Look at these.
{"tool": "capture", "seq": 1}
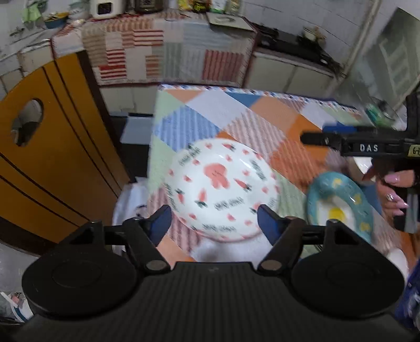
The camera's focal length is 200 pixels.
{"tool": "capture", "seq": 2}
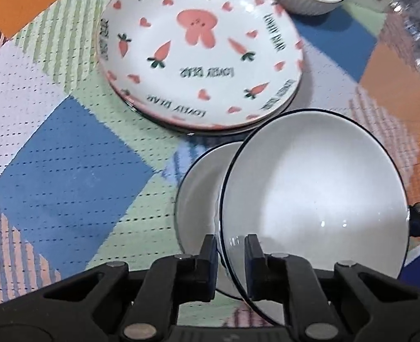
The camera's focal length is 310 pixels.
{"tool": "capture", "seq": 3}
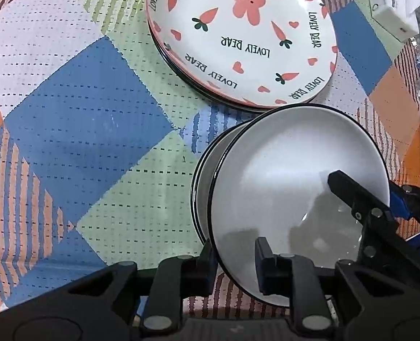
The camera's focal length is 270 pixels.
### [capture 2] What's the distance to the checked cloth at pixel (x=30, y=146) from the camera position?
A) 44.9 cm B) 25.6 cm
B

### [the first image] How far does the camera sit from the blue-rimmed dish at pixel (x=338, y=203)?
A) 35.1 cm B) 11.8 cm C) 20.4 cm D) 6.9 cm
A

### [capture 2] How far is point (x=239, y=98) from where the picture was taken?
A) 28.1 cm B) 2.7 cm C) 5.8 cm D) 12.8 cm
A

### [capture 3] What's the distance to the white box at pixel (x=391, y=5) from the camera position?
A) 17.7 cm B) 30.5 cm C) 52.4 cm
B

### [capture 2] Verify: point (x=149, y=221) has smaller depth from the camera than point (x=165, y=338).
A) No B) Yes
A

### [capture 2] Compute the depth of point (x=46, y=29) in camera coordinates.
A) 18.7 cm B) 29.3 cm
B

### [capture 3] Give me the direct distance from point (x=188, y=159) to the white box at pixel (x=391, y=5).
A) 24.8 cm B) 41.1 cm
B

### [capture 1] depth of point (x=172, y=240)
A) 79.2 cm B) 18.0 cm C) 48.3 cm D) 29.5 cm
D

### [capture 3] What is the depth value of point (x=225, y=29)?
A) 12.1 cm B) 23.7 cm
B

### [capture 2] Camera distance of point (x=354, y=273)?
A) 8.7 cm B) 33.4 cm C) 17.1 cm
A

